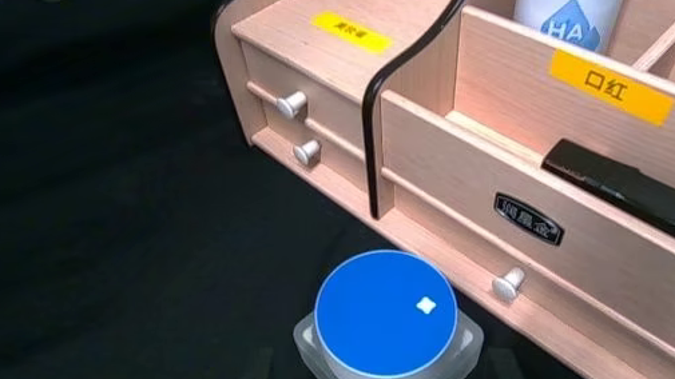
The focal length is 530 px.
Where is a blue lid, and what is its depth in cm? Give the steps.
Pixel: (384, 306)
Edge pixels: (314, 314), (456, 314)
Apparent size = 456 − 314 = 142 px
Real size ≈ 5.2 cm
Distance = focal length × real size / apparent size = 530 × 5.2 / 142 = 19.4 cm
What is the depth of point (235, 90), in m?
0.310
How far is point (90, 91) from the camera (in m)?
0.398
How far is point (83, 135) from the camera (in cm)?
36.3
